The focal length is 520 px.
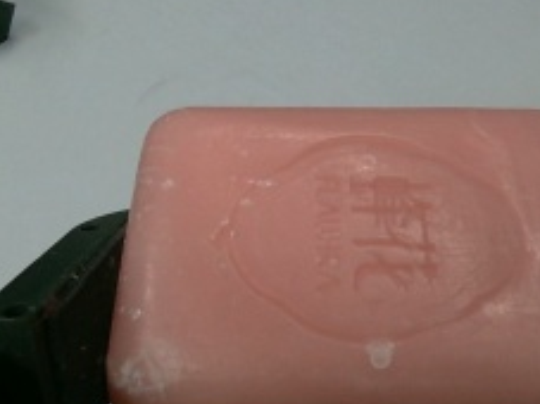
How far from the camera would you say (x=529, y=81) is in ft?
0.695

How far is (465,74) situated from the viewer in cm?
22.1

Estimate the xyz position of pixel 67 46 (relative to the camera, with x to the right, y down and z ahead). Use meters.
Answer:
(-0.107, -0.083, 0.287)

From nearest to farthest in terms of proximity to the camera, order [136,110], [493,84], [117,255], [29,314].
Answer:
1. [29,314]
2. [117,255]
3. [493,84]
4. [136,110]

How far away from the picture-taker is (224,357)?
70mm

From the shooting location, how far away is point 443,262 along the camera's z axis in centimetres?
7.4

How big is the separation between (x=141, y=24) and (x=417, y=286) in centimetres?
25.6

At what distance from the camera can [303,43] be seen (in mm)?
253

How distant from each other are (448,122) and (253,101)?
15.7 cm

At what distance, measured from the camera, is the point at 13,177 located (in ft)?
0.767

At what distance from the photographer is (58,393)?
0.226ft

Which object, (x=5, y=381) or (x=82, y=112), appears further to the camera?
(x=82, y=112)

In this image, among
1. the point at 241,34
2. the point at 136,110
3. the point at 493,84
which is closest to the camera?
the point at 493,84

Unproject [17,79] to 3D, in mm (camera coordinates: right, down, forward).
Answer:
(-128, -62, 277)

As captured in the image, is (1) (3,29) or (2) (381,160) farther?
(1) (3,29)

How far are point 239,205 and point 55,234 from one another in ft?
0.496

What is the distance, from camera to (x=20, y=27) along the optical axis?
1.008 ft

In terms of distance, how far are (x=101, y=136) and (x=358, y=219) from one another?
18.6 cm

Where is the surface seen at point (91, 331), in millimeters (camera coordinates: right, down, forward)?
(-26, 19, 76)

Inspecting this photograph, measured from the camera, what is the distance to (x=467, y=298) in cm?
7.1

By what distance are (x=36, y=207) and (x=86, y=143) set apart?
37 millimetres

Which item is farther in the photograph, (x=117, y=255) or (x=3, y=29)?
(x=3, y=29)

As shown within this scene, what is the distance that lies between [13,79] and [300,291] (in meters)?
0.256
